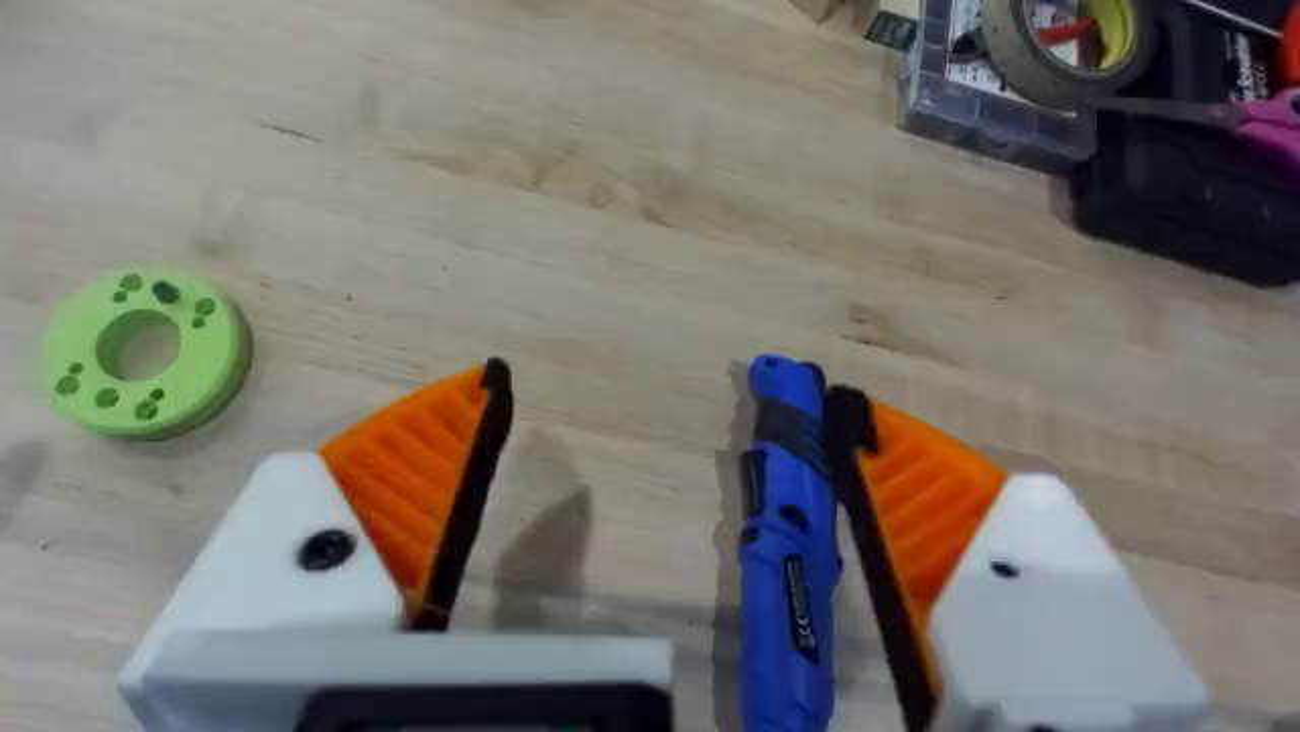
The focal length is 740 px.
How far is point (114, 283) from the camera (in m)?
0.374
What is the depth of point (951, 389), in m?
0.455
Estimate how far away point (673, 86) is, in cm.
49.5
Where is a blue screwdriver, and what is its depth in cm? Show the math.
Pixel: (787, 535)
Edges: (740, 543), (835, 543)
Apparent span = 835 - 740 = 95 px
Physical span ≈ 4.8 cm
Depth = focal length · physical span / apparent span = 740 · 4.8 / 95 = 37.4 cm
